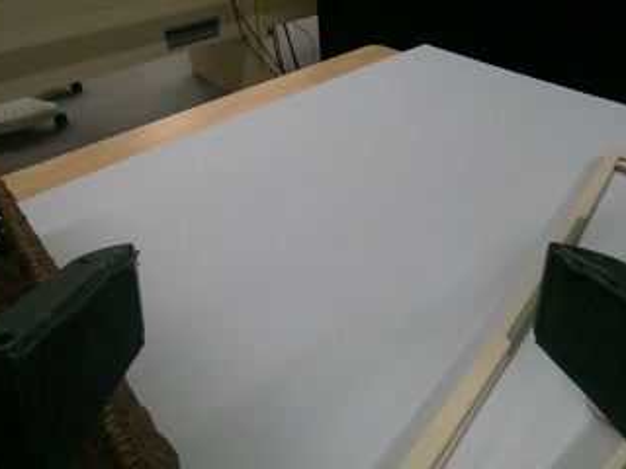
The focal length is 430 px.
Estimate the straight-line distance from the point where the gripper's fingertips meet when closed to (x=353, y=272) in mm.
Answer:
207

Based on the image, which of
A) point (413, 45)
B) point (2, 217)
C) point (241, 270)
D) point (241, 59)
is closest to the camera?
point (2, 217)

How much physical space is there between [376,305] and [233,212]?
15.1 cm

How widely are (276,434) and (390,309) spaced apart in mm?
112

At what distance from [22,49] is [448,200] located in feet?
4.278

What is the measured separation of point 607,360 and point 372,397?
185 millimetres

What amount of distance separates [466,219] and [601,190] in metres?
0.133

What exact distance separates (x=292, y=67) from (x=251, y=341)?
1.818 metres

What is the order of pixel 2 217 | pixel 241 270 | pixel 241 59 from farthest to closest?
pixel 241 59 > pixel 241 270 > pixel 2 217

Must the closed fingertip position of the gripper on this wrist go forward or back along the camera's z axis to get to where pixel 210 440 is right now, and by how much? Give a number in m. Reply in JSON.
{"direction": "forward", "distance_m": 0.112}

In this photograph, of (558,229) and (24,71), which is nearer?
(558,229)

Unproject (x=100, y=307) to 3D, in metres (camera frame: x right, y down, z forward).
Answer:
(-0.038, 0.013, 0.073)

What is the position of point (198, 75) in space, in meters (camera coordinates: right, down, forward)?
(-0.559, -0.775, 2.037)

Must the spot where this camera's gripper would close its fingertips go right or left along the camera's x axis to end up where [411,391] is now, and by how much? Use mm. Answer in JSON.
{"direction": "right", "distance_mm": 53}

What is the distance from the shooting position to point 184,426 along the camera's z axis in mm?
231

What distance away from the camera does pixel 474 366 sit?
0.258 metres

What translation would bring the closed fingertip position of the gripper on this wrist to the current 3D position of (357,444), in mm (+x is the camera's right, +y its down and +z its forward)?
(19, 105, 112)

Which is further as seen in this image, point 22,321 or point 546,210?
point 546,210

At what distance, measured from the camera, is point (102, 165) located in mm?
452

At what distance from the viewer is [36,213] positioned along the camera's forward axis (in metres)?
0.364

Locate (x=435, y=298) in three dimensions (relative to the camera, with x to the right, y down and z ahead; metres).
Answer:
(0.085, 0.045, 0.301)

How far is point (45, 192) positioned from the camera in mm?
388

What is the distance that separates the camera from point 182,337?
274mm

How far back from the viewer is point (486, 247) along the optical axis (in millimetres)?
339

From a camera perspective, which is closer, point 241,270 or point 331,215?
point 241,270

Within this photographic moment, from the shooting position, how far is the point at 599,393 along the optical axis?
3.09 inches

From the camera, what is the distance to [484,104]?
520mm
